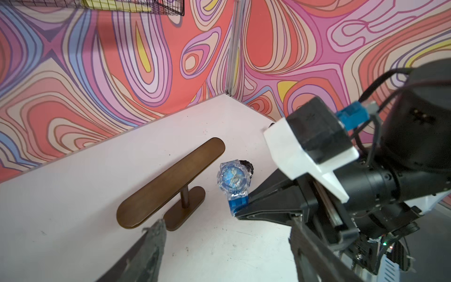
Prompt: Suppose both were swapped for identical balls at the same spots. Which ball would appear tinier, the watch or the long rounded bar?
Response: the long rounded bar

Prompt: Would the watch need a longer hook than the long rounded bar to pull it in to the camera?
Response: no

